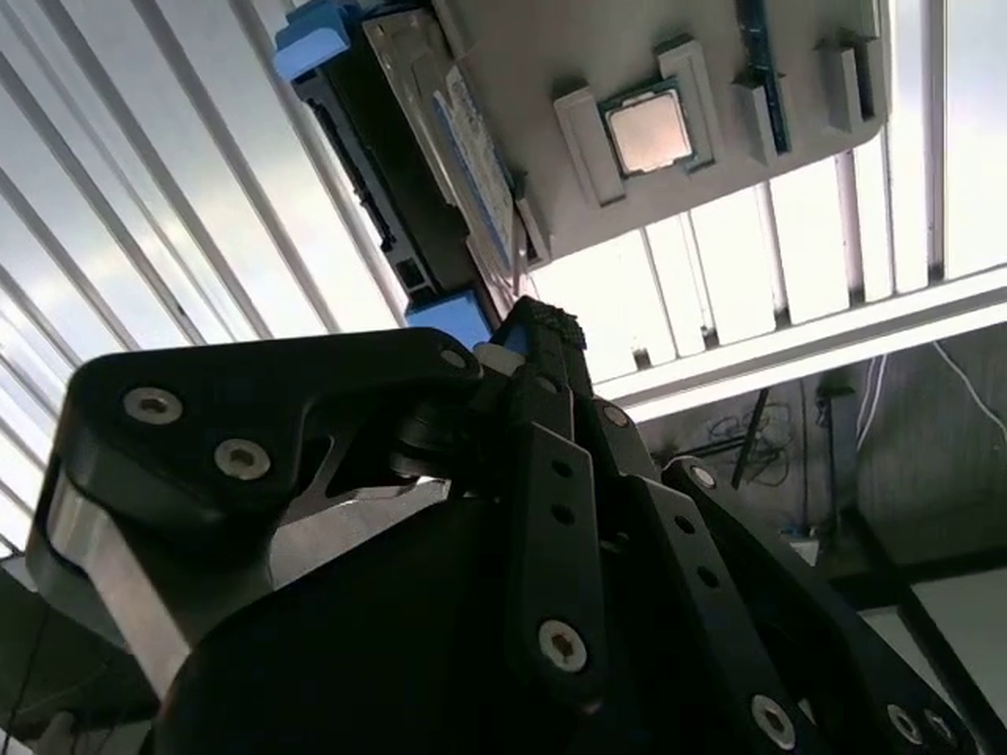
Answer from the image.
For a 2 in opening, is the square silver processor chip narrow enough? True or false? true
Looking at this photo, what's the depth of the square silver processor chip? No need to be exact. 11 in
